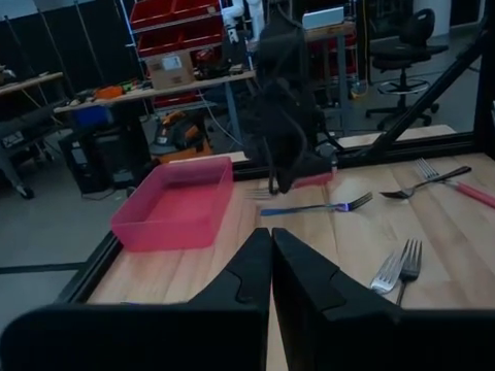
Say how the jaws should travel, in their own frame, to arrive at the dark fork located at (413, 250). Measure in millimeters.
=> 223 millimeters right; 187 millimeters down; 315 millimeters forward.
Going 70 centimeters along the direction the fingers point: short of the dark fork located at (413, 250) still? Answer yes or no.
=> No.
